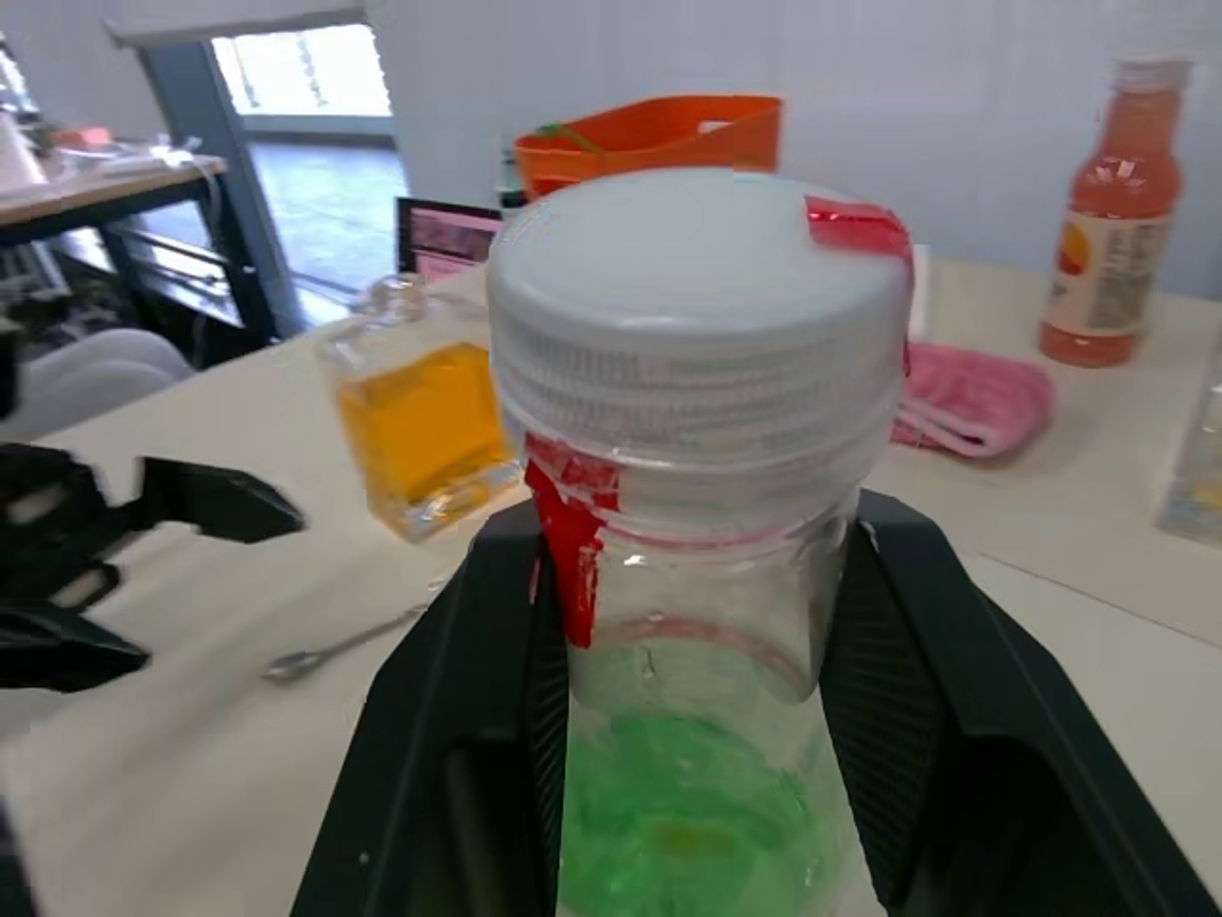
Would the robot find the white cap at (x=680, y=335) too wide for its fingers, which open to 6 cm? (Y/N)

N.

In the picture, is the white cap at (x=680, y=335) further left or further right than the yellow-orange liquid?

right

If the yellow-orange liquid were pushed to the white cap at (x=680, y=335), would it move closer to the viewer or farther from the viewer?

closer

